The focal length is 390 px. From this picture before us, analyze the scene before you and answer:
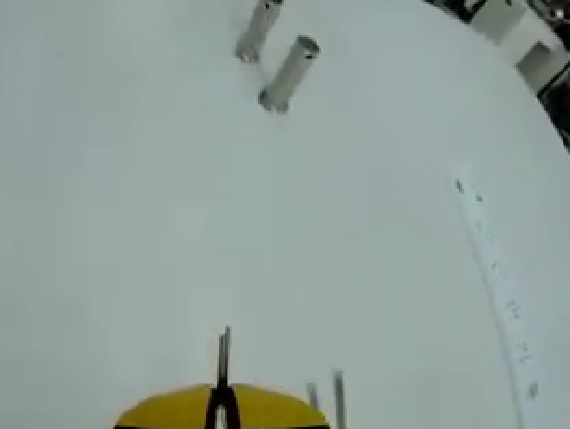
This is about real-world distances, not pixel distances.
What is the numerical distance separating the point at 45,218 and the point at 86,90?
0.10 m

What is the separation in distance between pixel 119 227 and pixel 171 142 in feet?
0.24

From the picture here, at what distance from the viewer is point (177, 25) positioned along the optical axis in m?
0.32

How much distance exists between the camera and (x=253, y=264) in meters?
0.23

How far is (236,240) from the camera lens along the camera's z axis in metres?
0.23

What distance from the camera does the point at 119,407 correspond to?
160 mm

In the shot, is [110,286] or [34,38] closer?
[110,286]

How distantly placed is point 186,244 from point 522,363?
1.088 ft

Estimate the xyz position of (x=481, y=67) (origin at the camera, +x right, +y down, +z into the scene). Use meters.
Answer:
(0.396, -0.275, 0.662)

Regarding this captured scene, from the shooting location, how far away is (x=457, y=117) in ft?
1.55

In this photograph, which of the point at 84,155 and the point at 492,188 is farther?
the point at 492,188

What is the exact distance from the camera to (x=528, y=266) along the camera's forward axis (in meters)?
0.39

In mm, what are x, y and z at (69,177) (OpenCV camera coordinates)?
(-124, -22, 204)

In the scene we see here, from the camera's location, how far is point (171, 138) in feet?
0.82

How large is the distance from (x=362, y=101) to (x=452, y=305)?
0.21 m

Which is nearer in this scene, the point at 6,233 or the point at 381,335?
the point at 6,233

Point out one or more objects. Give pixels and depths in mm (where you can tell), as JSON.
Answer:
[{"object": "spare cotter pin", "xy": [336, 400], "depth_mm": 214}, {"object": "thin steel cotter pin", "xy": [223, 357]}]

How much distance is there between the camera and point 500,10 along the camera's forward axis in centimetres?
258.4
